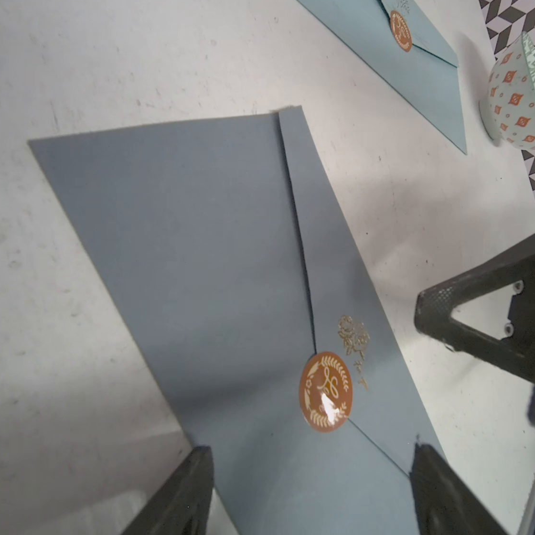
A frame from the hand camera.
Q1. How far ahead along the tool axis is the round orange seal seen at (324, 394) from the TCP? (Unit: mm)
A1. 38 mm

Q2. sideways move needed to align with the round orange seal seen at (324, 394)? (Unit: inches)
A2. Right by 0.5 in

